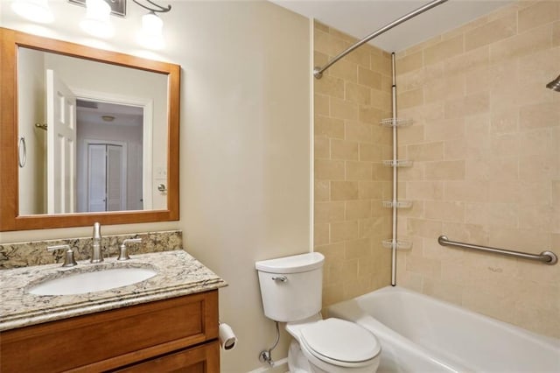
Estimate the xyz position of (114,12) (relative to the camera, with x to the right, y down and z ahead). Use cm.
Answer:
(-78, -81, 126)

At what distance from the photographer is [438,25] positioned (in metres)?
1.97

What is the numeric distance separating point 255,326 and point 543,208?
1.86 metres

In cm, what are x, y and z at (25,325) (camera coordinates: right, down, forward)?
(-66, 36, 70)

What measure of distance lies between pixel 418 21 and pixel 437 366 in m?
2.14

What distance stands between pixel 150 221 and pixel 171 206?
0.12m

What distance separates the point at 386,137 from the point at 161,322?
7.02 feet

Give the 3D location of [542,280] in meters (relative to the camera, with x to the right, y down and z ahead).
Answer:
(1.57, 0.56, 1.60)

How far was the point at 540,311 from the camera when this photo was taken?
5.29ft

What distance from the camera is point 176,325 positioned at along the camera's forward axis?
2.99ft

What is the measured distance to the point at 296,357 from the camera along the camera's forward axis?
65.9 inches

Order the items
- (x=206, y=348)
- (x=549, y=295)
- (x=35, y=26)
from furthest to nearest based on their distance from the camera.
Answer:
(x=549, y=295)
(x=35, y=26)
(x=206, y=348)

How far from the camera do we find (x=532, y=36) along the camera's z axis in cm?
163

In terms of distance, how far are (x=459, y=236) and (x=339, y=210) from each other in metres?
0.88

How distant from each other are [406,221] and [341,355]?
4.60 ft

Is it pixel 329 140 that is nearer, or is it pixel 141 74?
pixel 141 74

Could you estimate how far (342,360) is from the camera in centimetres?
124

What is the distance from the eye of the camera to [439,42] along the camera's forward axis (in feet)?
6.80

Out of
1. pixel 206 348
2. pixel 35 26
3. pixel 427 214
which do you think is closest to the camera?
pixel 206 348

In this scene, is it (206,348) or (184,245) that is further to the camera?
(184,245)

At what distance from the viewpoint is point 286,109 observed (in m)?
1.78

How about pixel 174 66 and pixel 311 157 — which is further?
pixel 311 157

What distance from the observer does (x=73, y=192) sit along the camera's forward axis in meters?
1.21
